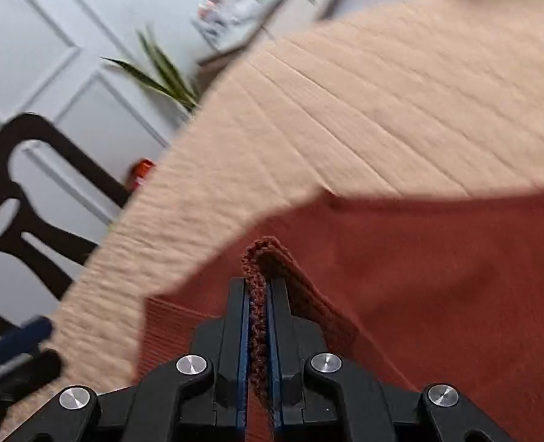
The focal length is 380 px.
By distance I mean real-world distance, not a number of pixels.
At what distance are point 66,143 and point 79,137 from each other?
0.838 metres

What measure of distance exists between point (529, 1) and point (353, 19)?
0.715 ft

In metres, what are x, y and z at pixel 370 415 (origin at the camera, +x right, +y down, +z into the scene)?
(0.019, 0.037, 0.064)

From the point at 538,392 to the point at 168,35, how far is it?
190.2cm

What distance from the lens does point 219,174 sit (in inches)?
13.61

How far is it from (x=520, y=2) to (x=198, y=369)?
0.397 m

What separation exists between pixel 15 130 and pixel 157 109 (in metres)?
1.116

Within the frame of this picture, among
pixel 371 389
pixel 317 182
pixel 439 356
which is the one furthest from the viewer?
pixel 317 182

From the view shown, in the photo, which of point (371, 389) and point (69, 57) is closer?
point (371, 389)

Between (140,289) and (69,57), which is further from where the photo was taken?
(69,57)

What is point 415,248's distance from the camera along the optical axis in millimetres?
189

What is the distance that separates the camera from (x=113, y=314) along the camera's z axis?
302 millimetres

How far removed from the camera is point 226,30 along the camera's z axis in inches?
65.79

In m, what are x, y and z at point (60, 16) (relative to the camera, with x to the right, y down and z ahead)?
(-0.862, -0.828, 1.196)

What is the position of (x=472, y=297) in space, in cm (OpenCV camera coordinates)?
(9.3, 3.6, 15.4)

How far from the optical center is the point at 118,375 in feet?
0.828

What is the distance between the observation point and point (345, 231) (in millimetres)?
218

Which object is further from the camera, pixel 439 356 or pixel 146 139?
pixel 146 139

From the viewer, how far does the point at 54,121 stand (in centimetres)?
124.1

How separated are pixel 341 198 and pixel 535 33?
225 millimetres

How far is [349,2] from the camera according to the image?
2308mm

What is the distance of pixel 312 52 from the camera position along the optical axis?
0.403 m

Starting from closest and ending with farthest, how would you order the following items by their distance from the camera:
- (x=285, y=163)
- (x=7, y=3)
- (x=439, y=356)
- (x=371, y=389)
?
1. (x=371, y=389)
2. (x=439, y=356)
3. (x=285, y=163)
4. (x=7, y=3)
